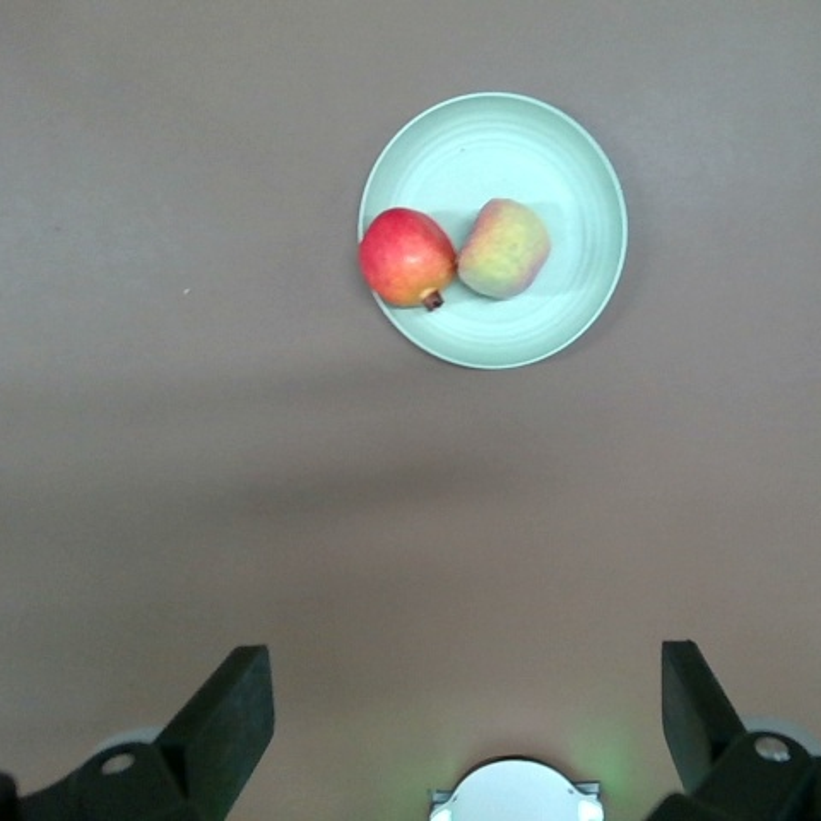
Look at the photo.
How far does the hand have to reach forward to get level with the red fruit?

Still 35.9 cm.

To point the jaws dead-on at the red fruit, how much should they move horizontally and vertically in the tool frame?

Translate 6.5 cm left and 14.2 cm up.

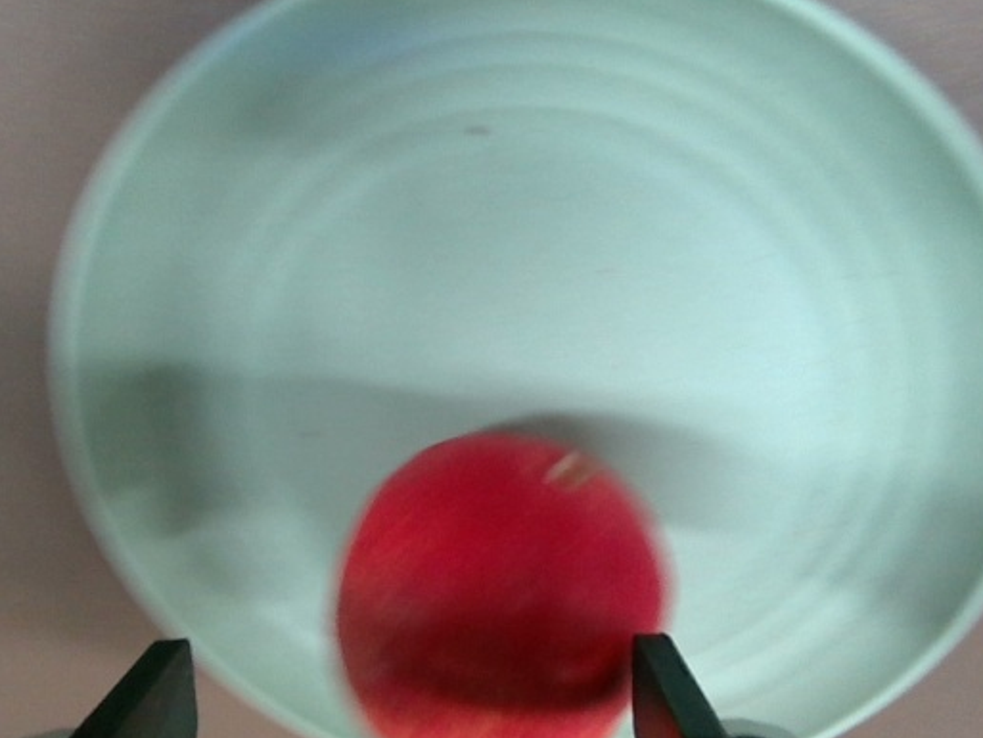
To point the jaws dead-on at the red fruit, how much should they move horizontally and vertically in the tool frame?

Translate 1.9 cm right and 2.2 cm up.

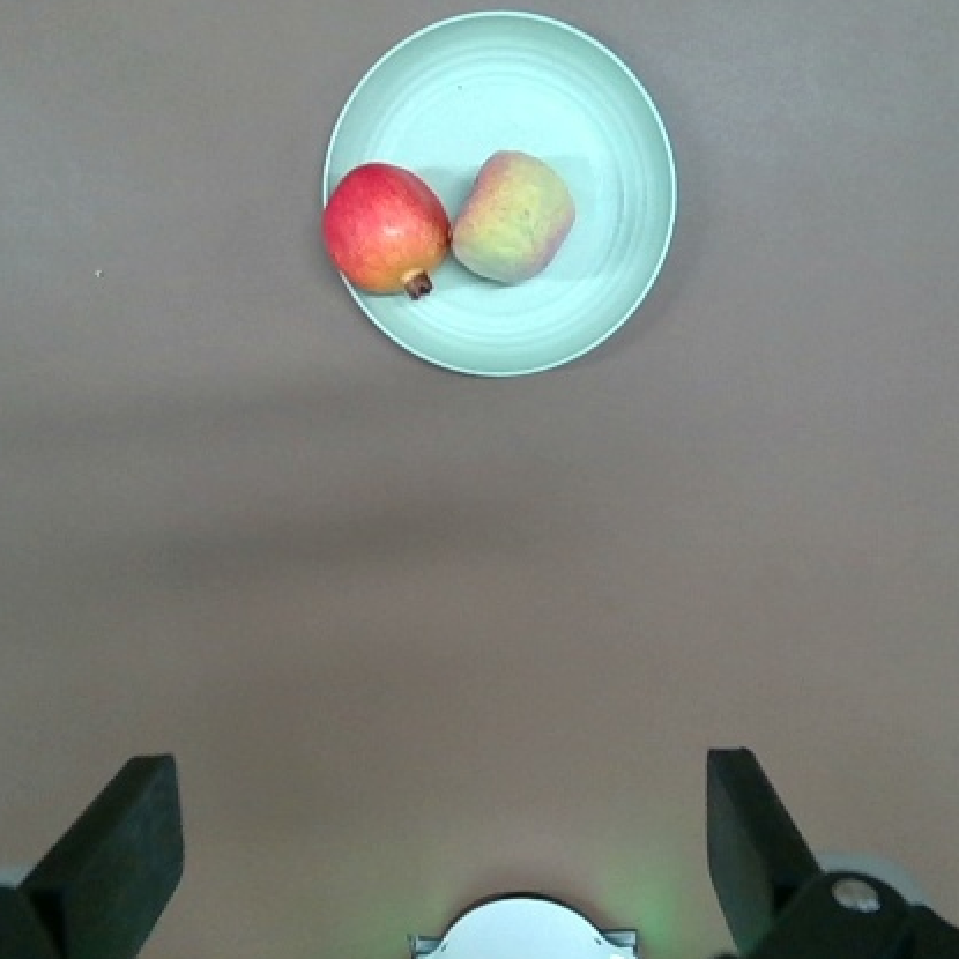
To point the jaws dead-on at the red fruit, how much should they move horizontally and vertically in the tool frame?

Translate 5.3 cm left and 14.1 cm up.

